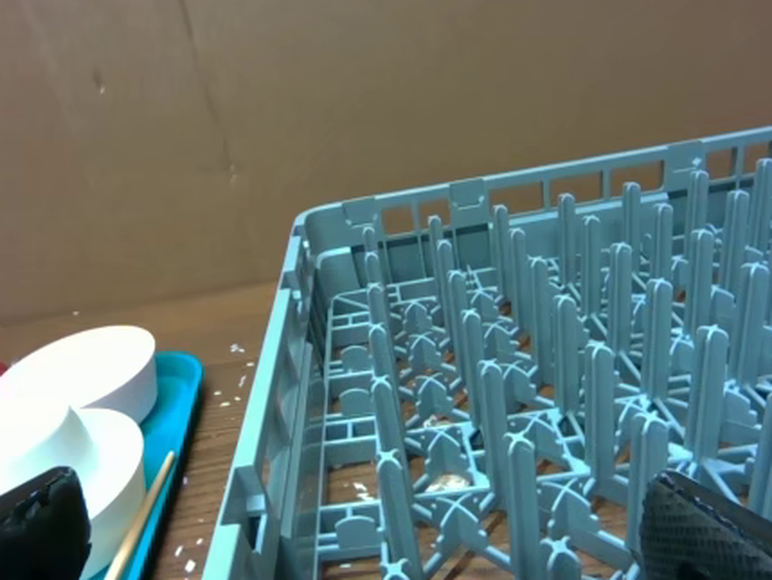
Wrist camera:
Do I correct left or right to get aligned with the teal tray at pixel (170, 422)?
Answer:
left
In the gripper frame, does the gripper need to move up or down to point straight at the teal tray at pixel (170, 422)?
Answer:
down
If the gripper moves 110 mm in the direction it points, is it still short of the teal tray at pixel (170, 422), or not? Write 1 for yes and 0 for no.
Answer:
1
